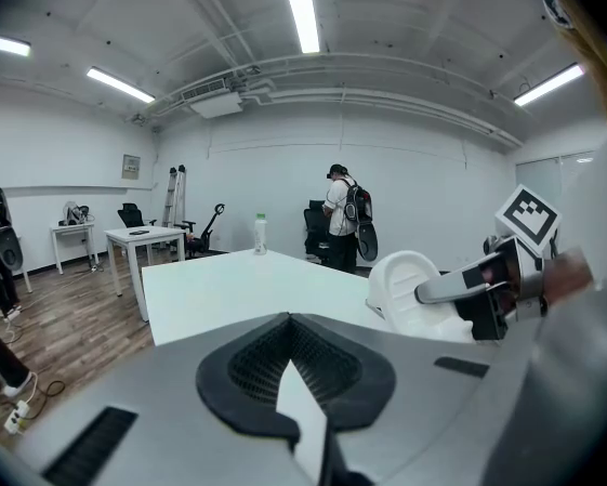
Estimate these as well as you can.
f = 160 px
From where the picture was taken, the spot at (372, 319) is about 351 millimeters away.
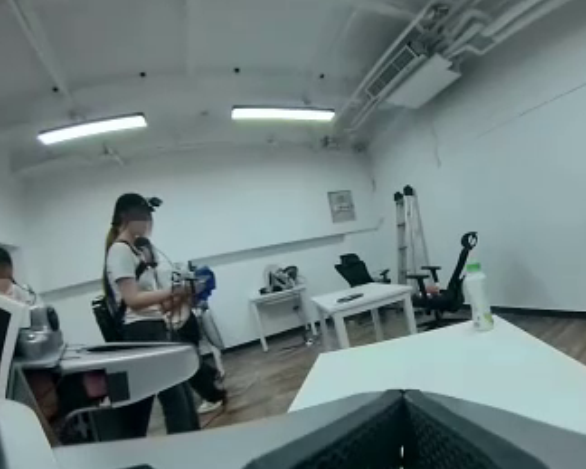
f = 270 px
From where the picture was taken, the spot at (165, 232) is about 4213 millimeters away.
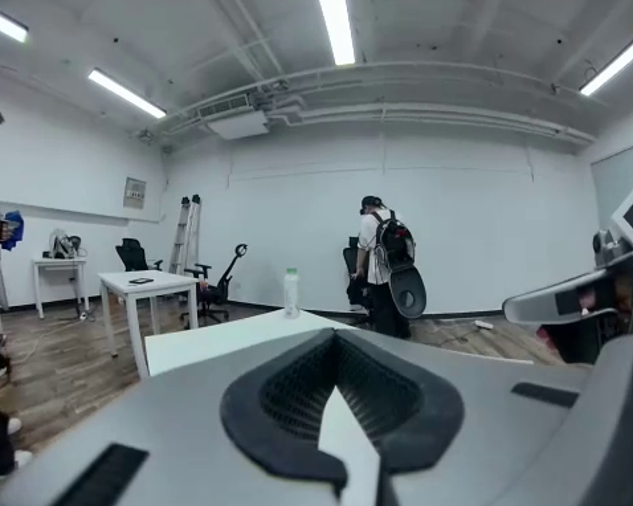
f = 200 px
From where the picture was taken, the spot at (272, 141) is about 3150 millimeters away.
